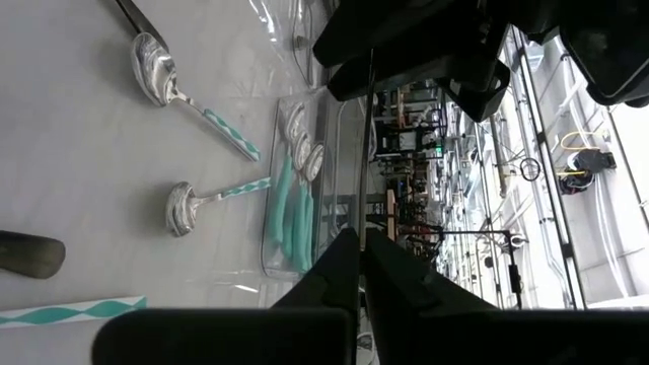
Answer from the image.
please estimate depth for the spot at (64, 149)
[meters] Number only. 0.159
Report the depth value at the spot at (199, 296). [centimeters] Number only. 25.2
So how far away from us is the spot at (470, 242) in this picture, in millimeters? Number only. 3690
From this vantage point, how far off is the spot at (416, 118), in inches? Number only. 169.1
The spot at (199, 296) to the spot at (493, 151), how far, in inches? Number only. 162.4
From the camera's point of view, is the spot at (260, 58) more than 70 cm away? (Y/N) N
